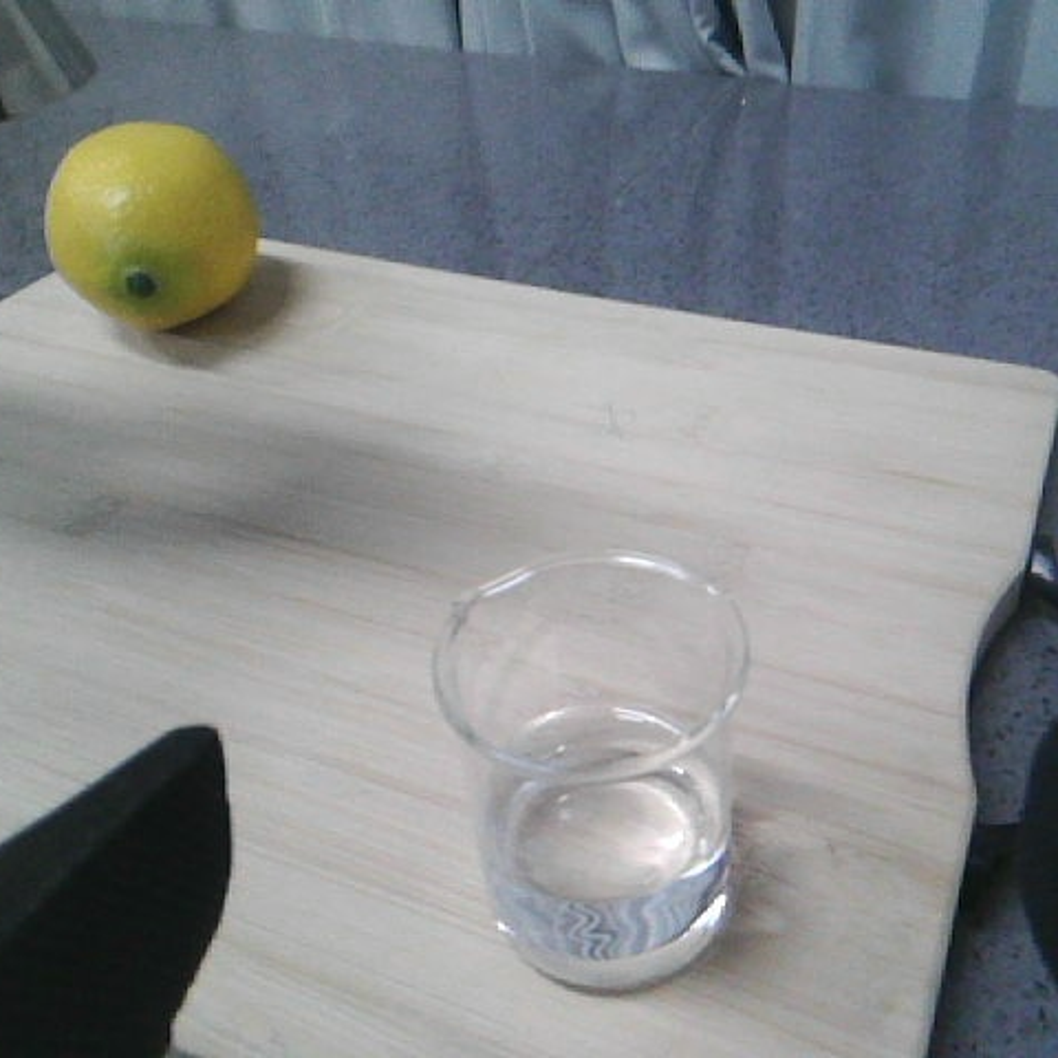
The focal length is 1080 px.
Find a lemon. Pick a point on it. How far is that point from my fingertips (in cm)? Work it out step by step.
Where the fingertips would meet: at (651, 799), depth ≈ 11.7 cm
Lemon: at (148, 221), depth ≈ 35.1 cm
Forward = object depth - fingertip depth = 35.1 - 11.7 = 23.4 cm
Right of the fingertips ≈ -16.1 cm
Down from the fingertips ≈ -12.4 cm
Total distance = sqrt(forward^2 + right^2 + down^2) = sqrt(23.4^2 + (-16.1)^2 + (-12.4)^2) = 31.0 cm
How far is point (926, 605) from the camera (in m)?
0.266
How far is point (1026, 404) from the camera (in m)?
0.339
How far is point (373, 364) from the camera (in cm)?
37.2
